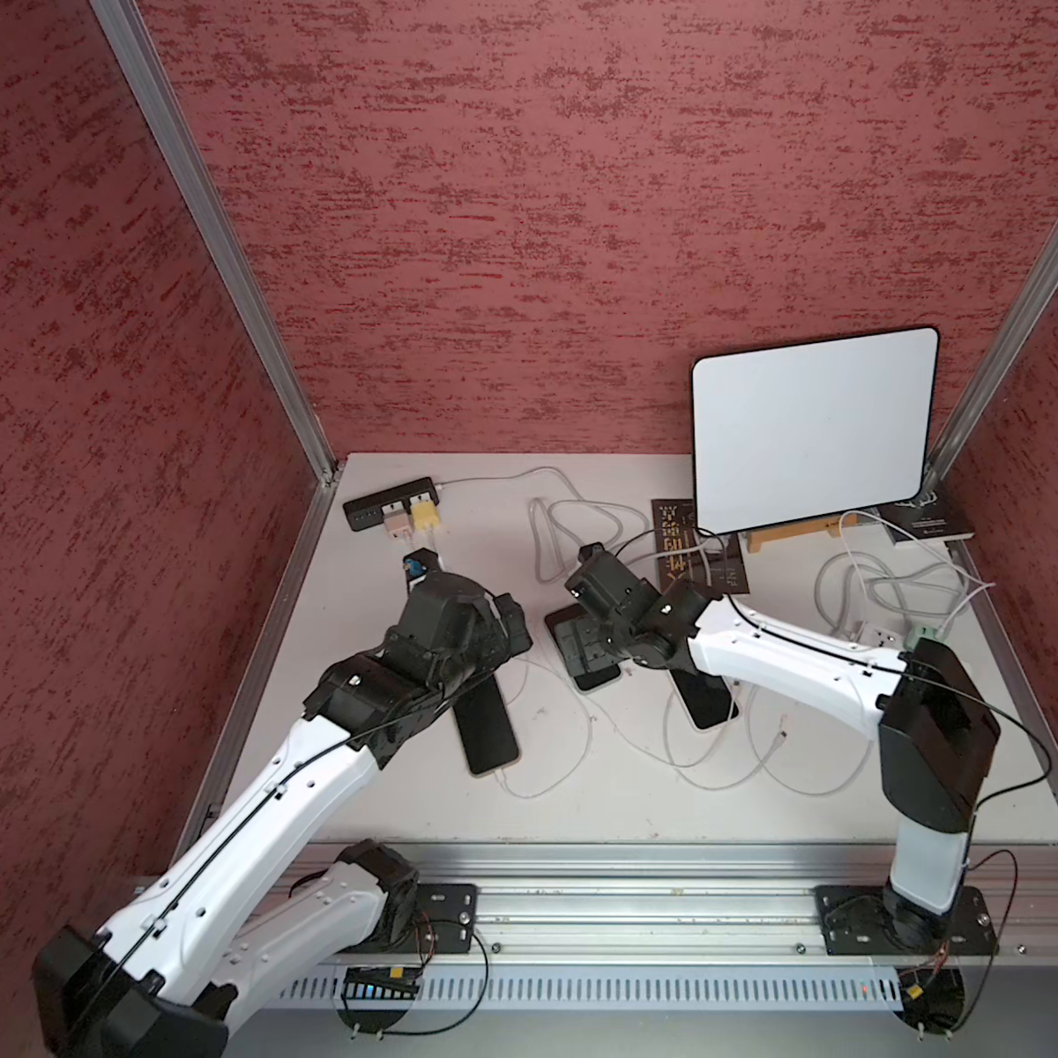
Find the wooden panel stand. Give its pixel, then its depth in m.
(756, 541), 1.082 m
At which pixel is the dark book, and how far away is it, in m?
(679, 544), 1.098 m
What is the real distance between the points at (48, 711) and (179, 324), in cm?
49.3
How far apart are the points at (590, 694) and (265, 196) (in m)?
0.834
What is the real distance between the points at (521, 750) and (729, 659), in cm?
42.8
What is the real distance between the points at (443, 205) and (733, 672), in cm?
73.5
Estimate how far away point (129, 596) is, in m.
0.755
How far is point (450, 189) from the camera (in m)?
0.870
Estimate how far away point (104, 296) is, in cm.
71.5
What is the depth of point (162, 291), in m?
0.813
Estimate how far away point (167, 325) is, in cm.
82.3
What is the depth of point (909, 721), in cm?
45.8
